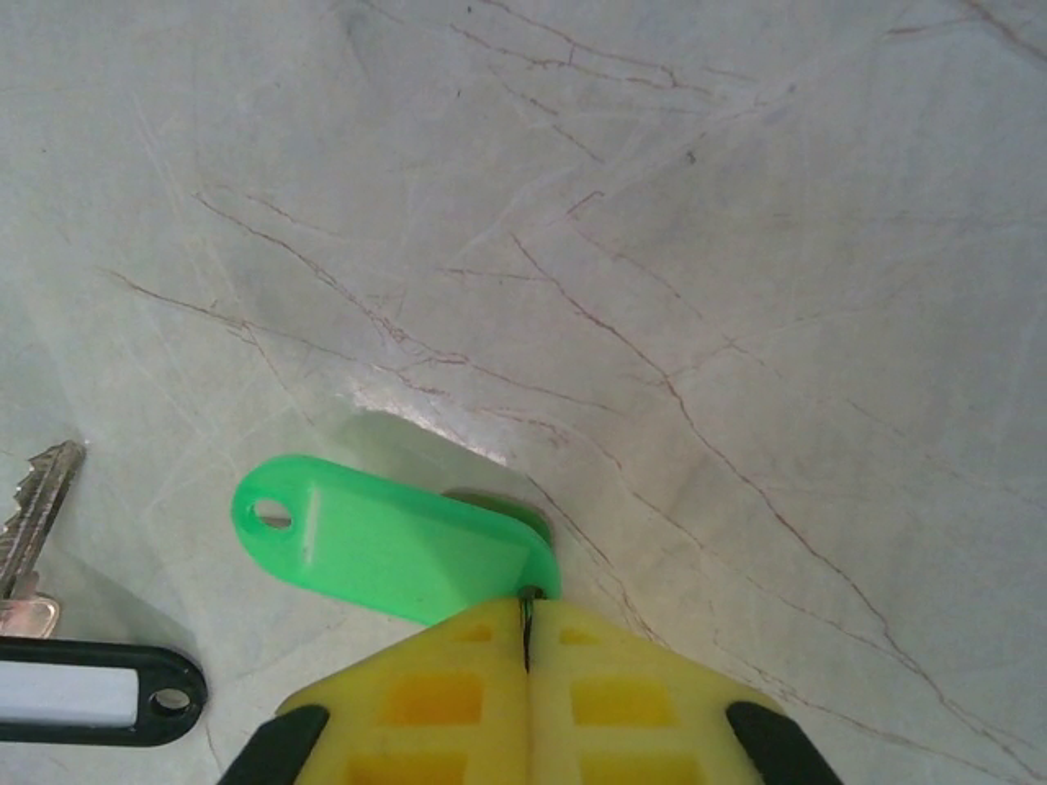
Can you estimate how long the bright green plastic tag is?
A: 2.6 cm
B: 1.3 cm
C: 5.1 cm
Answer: C
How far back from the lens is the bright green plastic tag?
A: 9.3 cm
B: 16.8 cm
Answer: A
